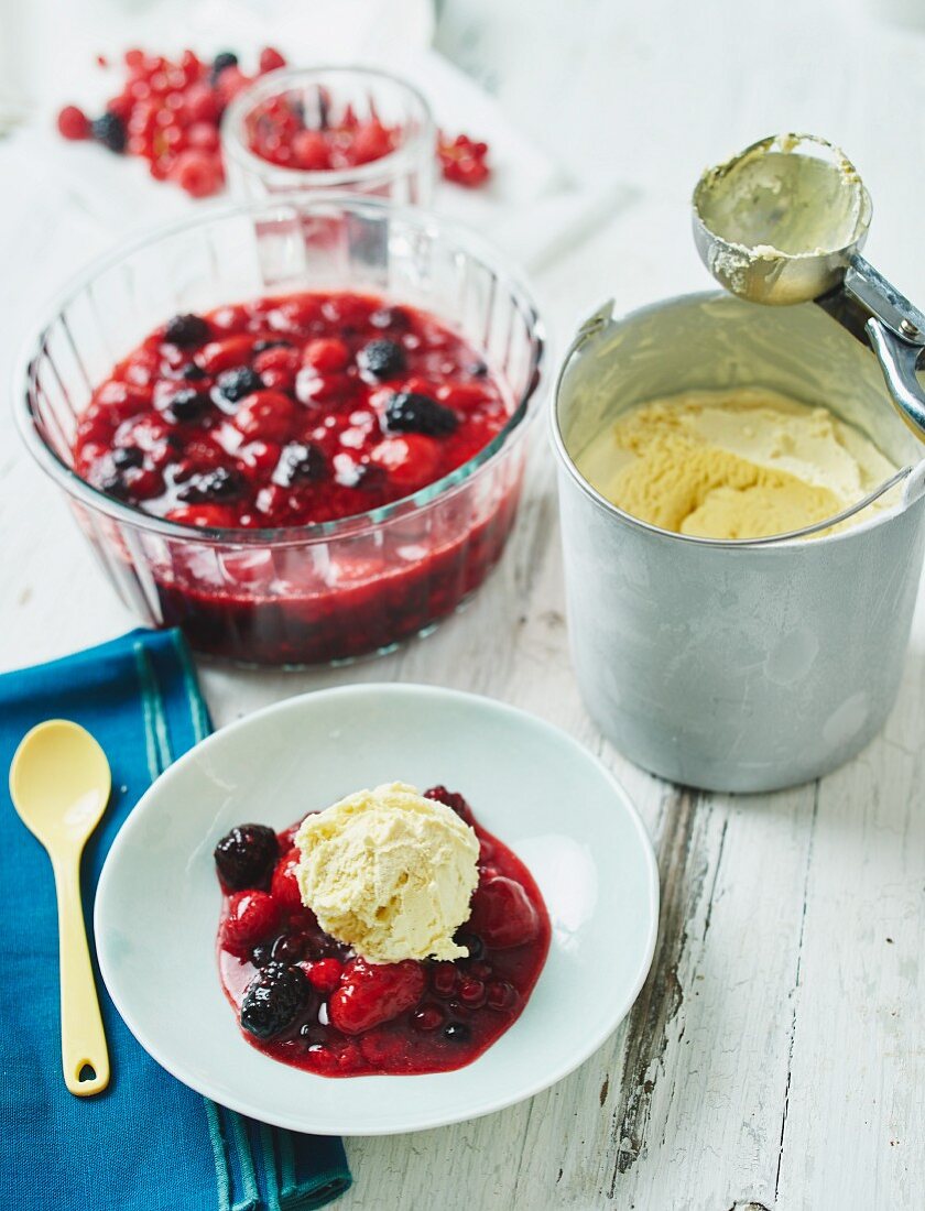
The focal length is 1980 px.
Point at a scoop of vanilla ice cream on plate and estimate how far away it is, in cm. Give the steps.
Position in the image: (390, 872)
Edge pixels: (307, 816), (465, 949)
Apparent size = sqrt((465 - 307)^2 + (949 - 816)^2) = 207 px
Physical size ≈ 6.7 cm
Depth = focal length * physical size / apparent size = 1980 * 6.7 / 207 = 64.1 cm
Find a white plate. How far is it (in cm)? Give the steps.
Position in the image: (318, 773)
Edge pixels: (96, 923), (653, 864)
Apparent size = sqrt((653 - 96)^2 + (923 - 864)^2) = 560 px
Physical size ≈ 19.1 cm
Depth = focal length * physical size / apparent size = 1980 * 19.1 / 560 = 67.5 cm
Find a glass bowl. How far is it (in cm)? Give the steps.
Position in the image: (324, 557)
Edge pixels: (218, 213), (367, 652)
Apparent size = sqrt((367 - 218)^2 + (652 - 213)^2) = 464 px
Physical size ≈ 18.3 cm
Depth = focal length * physical size / apparent size = 1980 * 18.3 / 464 = 78.1 cm
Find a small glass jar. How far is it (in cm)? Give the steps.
Position in the image: (326, 112)
Edge pixels: (221, 130), (435, 140)
Apparent size = sqrt((435 - 221)^2 + (140 - 130)^2) = 214 px
Physical size ≈ 10.1 cm
Depth = focal length * physical size / apparent size = 1980 * 10.1 / 214 = 93.4 cm
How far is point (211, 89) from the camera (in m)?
0.996
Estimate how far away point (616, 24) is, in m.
1.084
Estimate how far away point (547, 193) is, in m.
0.964
